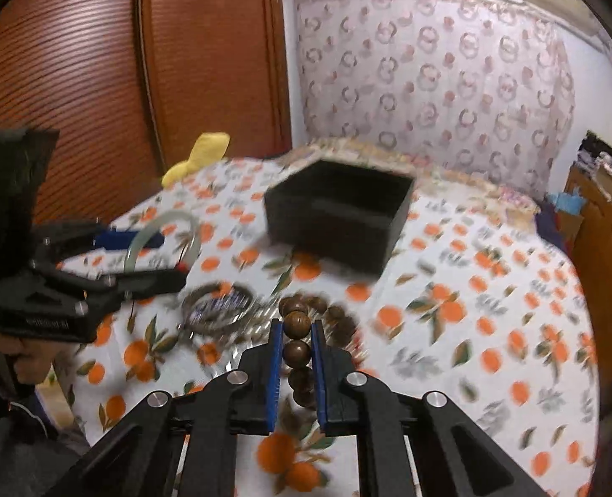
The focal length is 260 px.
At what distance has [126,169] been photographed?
716mm

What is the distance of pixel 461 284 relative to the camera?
22.3cm

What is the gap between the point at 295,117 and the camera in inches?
86.48

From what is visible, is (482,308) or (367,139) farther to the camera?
(367,139)

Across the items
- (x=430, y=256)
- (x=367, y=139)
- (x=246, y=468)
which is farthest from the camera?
(x=367, y=139)

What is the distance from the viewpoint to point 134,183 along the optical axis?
0.763 metres

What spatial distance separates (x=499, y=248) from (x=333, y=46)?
220.7cm

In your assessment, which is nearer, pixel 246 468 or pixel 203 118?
pixel 246 468

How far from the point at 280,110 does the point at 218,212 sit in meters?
1.216

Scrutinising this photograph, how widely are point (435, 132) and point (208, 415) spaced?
2.193 metres

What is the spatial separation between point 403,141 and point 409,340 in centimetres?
210.4

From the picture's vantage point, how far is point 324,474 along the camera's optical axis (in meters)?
0.107

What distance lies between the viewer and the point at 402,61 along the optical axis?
151.0cm

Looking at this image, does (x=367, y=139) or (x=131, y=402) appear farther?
(x=367, y=139)

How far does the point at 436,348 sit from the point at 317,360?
0.446ft

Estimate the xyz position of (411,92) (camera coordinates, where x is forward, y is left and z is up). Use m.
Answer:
(1.635, -0.825, 1.223)

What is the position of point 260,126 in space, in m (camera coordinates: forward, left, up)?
(1.218, 0.229, 0.632)

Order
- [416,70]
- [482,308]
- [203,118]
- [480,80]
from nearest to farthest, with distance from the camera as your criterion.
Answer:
1. [482,308]
2. [203,118]
3. [480,80]
4. [416,70]

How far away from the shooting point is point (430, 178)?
3.711 feet

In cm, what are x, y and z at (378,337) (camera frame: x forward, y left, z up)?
(18.5, -5.6, -6.8)

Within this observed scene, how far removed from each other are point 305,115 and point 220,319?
2.409 meters

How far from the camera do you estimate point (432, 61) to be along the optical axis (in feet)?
4.568

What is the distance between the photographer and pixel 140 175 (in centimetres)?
77.5
